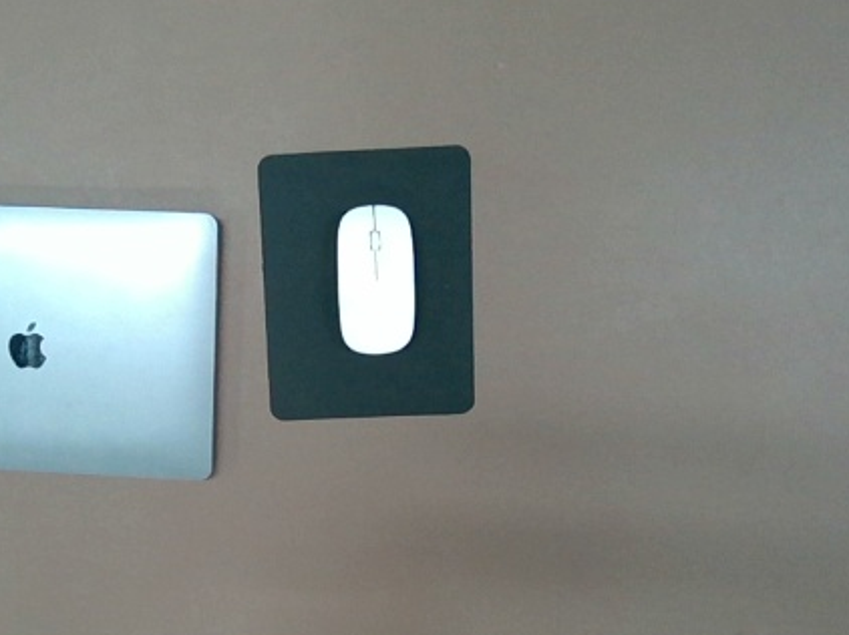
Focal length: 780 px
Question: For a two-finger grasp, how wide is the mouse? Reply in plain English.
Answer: The mouse is roughly 59 millimeters across.

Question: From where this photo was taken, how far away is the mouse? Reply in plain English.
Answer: The mouse lies at roughly 592 millimeters from the camera.

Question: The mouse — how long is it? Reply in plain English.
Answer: At full length, the mouse measures close to 113 millimeters.

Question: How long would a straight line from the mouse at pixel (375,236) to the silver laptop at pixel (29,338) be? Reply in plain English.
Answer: The Euclidean distance from the mouse at pixel (375,236) to the silver laptop at pixel (29,338) measures 287 millimeters.

